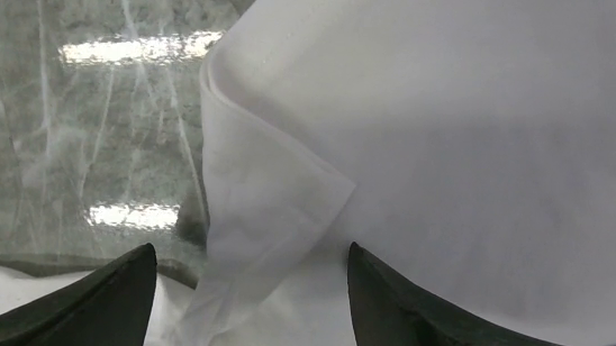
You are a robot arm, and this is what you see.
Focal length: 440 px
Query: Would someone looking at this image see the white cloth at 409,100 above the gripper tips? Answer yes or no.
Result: Yes.
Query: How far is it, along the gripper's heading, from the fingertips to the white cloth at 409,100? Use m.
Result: 0.024m.
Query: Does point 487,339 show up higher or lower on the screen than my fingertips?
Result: Lower.
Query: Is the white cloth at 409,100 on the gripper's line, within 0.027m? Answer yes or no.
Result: No.
